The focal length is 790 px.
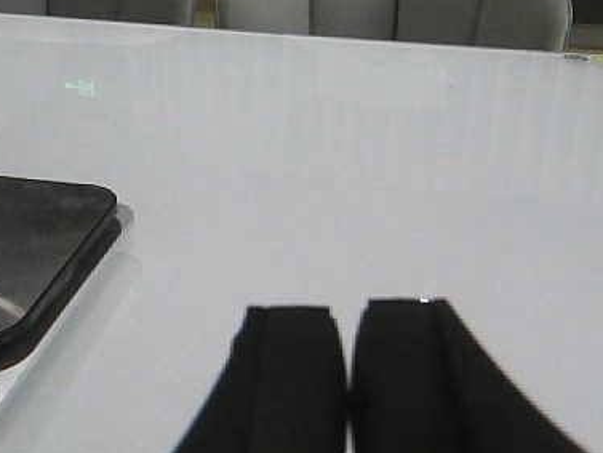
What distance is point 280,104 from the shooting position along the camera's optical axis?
2.274ft

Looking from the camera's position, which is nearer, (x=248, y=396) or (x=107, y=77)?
(x=248, y=396)

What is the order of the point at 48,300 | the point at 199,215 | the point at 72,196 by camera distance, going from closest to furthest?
the point at 48,300, the point at 72,196, the point at 199,215

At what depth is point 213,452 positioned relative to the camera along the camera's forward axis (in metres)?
0.084

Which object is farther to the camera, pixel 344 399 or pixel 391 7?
pixel 391 7

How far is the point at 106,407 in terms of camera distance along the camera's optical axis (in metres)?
0.376

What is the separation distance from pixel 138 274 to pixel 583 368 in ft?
0.816

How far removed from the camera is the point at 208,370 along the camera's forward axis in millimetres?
398

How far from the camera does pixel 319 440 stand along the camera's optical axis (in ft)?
0.283

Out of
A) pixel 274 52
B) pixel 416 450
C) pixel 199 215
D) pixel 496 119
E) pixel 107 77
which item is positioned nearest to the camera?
pixel 416 450

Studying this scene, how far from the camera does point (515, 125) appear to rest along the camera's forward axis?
66.2 cm

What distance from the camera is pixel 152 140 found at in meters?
0.626

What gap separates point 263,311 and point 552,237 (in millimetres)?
432

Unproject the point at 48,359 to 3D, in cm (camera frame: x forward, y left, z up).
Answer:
(40.2, 12.4, -6.4)

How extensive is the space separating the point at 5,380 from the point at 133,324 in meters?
0.083

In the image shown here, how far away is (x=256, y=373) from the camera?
0.321ft

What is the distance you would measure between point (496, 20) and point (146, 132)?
1.906ft

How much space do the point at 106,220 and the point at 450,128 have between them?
1.058 feet

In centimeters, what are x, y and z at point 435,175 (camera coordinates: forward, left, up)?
(58.2, -10.0, 3.8)

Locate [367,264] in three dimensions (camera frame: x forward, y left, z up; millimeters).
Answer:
(480, -40, -23)

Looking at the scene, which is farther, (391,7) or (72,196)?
(391,7)

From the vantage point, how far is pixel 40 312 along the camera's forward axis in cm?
37.8

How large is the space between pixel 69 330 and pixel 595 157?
41.2 cm
